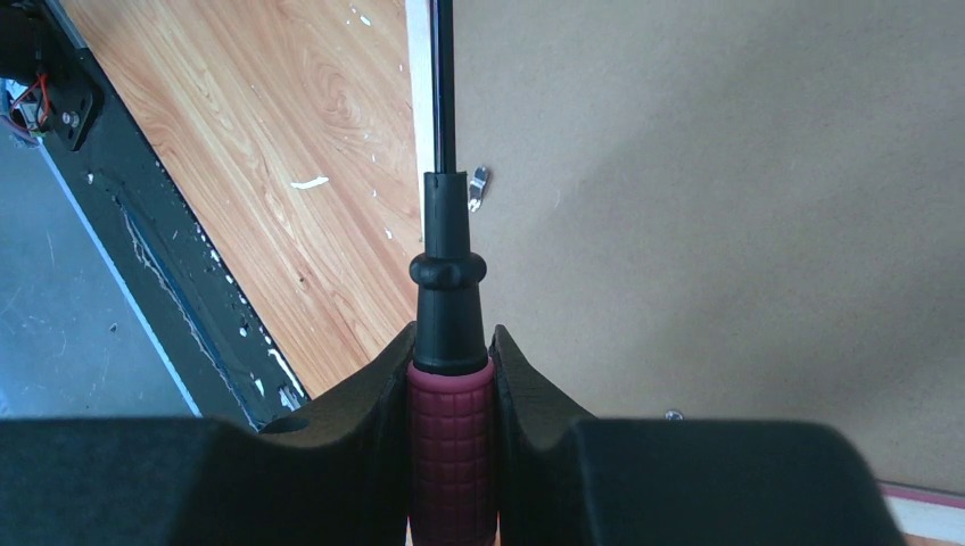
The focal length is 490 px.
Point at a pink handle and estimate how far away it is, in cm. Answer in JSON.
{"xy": [451, 400], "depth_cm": 10.0}
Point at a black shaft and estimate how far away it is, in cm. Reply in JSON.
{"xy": [444, 67], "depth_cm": 9.5}
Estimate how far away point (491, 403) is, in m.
0.104
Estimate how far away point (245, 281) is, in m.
0.367
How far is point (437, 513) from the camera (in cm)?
10.3
